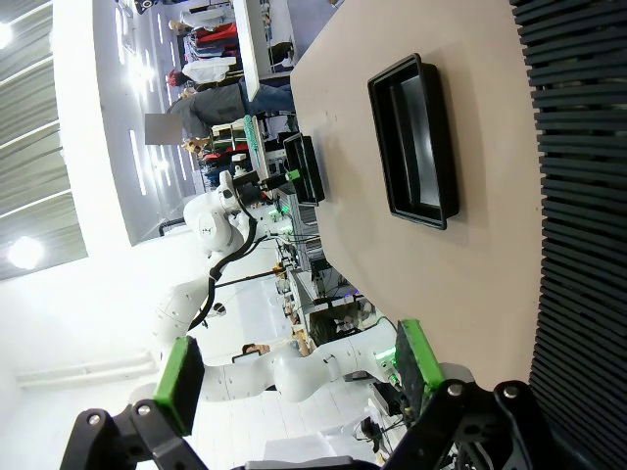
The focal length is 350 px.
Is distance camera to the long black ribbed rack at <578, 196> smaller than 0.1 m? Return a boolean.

false

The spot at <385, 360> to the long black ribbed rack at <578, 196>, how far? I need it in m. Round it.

0.9 m

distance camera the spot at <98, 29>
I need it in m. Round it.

3.2 m

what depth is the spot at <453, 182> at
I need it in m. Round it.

0.4 m

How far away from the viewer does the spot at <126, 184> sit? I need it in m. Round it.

4.1 m

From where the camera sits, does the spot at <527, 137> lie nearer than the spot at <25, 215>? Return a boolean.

true

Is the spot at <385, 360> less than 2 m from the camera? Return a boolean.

true

